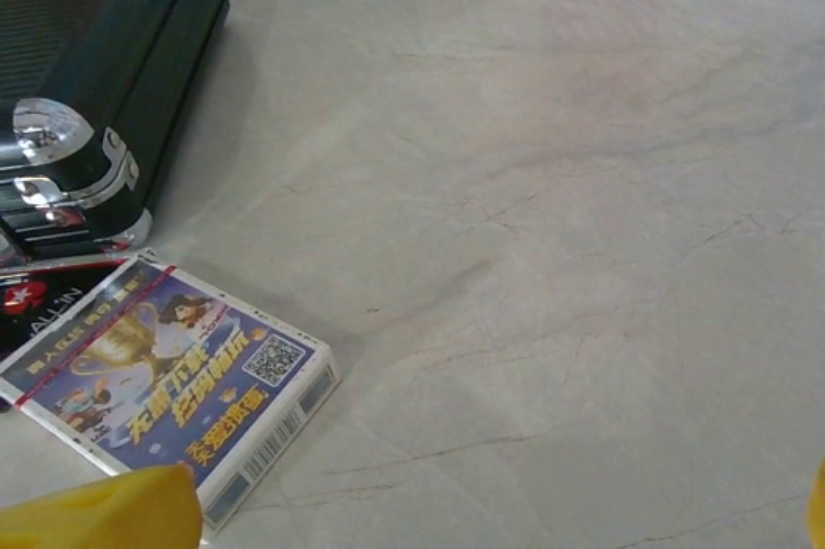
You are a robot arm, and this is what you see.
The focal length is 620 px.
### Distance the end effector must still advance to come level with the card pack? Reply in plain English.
The card pack is 3.3 inches ahead.

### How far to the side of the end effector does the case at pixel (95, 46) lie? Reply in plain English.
That's 5.8 inches to the left.

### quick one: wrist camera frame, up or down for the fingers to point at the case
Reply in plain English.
Shift up, then it points at the case.

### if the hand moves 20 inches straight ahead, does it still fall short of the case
no

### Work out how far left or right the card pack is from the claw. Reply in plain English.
Roughly 4.0 inches to the left for the card pack.

